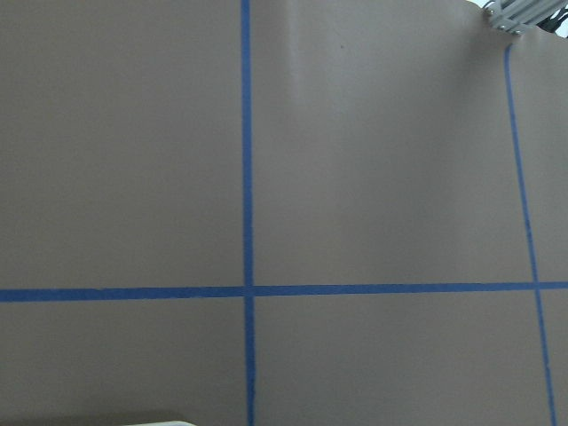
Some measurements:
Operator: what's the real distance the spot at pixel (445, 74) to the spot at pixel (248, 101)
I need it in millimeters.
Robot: 284
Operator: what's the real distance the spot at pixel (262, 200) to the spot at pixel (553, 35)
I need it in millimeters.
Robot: 580
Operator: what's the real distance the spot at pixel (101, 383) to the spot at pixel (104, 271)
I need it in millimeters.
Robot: 92
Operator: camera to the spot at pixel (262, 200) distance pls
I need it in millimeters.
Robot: 421
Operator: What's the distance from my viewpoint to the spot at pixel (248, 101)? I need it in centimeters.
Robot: 43.3
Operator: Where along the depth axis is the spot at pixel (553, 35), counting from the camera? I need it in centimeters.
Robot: 65.7
